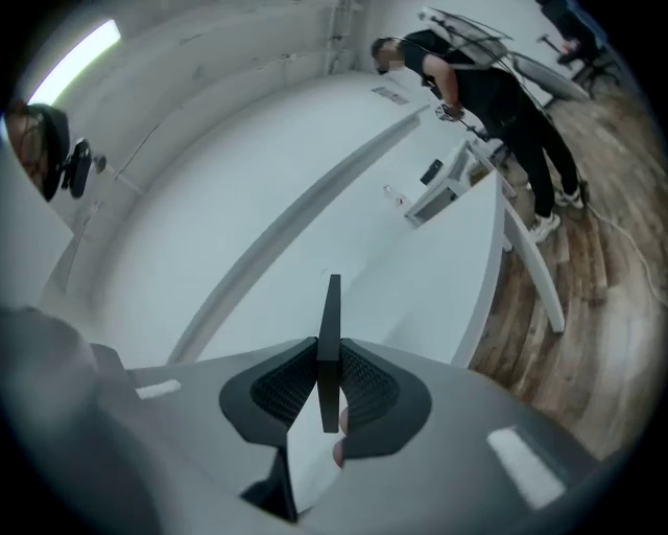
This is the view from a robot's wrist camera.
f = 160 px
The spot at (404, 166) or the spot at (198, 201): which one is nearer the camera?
the spot at (198, 201)
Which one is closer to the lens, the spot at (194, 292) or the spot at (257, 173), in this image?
the spot at (194, 292)
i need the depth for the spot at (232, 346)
1.033m
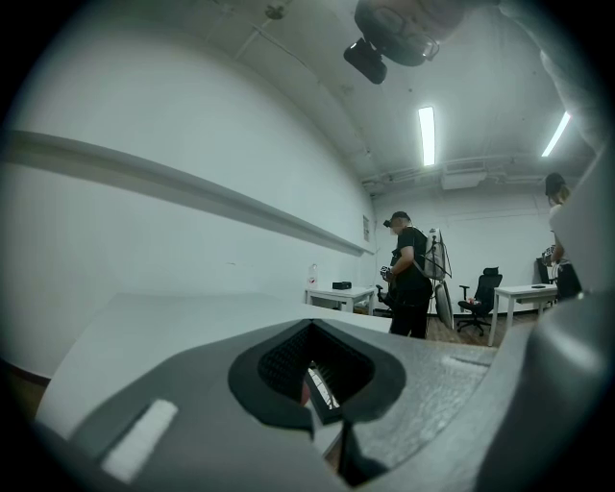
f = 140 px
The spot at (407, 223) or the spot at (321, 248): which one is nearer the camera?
the spot at (407, 223)
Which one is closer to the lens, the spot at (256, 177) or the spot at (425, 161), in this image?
the spot at (256, 177)
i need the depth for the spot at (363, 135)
2.039m
